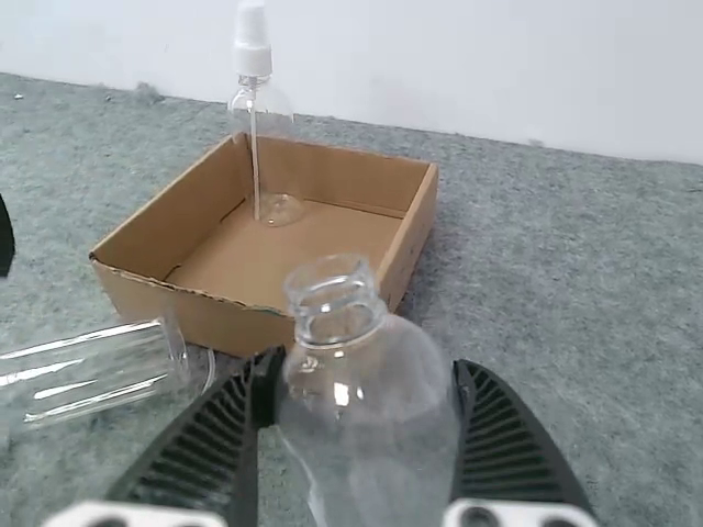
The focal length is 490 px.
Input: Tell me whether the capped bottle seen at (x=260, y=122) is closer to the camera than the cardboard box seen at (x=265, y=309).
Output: No.
